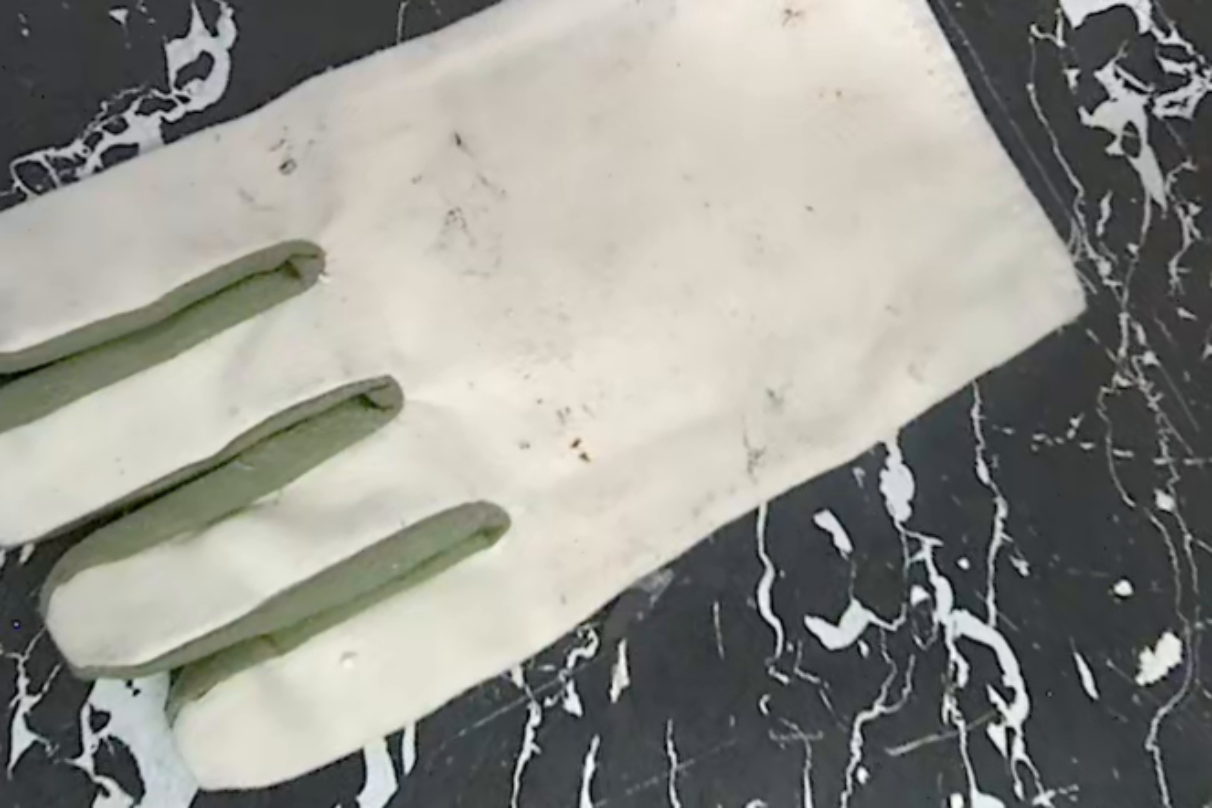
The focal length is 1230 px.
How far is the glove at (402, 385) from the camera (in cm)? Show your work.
Physical size ~ 24.2 cm
Opposite edges: (53, 535), (991, 134)
Size in the image = sqrt((991 - 53)**2 + (535 - 134)**2) = 1020 px
Distance = focal length * physical size / size in the image = 1230 * 24.2 / 1020 = 29.2 cm
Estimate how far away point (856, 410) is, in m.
0.300
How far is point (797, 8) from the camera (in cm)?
32.1
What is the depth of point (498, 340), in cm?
28.5
